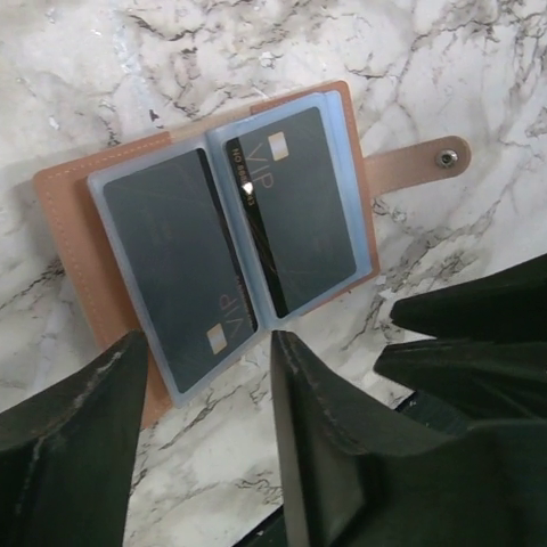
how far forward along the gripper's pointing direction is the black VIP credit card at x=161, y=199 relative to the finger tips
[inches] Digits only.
2.4

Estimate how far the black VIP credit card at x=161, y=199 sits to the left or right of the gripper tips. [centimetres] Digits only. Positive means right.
-2.0

